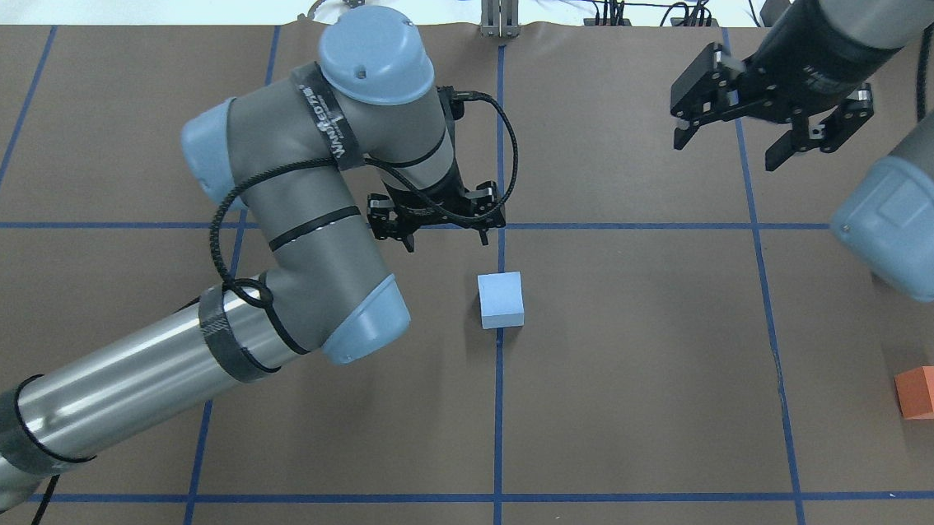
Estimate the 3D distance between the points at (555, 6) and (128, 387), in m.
1.09
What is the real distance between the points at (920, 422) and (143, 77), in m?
1.33
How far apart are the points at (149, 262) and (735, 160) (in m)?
0.93
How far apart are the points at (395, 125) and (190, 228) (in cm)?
60.2
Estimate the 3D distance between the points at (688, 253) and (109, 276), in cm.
87.1
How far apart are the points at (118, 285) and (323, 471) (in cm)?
42.5
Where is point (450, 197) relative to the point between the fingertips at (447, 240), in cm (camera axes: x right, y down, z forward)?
1.9, -3.0, -14.0
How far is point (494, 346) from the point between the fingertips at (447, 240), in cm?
18.9
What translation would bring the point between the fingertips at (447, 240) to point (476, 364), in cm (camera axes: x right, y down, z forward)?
2.9, 16.6, 10.7
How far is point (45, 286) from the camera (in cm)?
85.1
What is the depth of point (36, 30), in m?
1.02
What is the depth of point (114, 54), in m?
1.01
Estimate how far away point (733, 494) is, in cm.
76.3
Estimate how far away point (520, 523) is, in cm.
74.9
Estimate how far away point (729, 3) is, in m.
1.21
